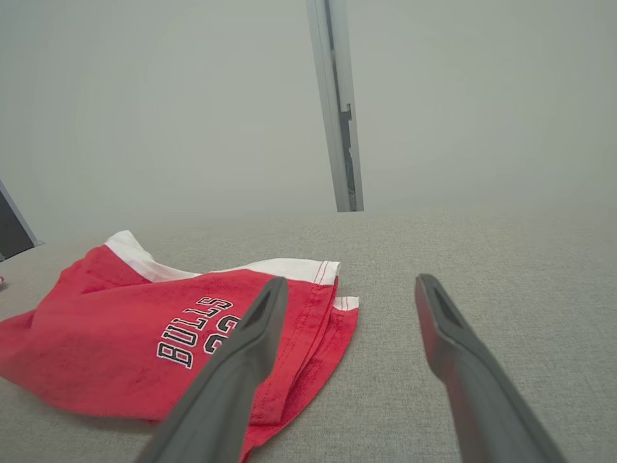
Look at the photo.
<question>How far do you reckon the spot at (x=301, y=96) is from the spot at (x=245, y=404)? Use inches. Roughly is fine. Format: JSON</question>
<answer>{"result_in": 29}</answer>
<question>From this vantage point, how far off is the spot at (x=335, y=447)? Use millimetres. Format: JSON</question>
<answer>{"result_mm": 177}</answer>
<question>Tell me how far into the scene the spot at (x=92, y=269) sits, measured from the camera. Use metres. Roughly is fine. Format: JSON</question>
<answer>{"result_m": 0.29}</answer>
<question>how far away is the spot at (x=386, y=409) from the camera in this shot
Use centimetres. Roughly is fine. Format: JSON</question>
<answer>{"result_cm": 19}</answer>
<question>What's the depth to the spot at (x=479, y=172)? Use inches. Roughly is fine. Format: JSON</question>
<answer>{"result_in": 28}</answer>
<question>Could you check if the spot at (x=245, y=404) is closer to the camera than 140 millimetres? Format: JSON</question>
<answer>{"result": true}</answer>
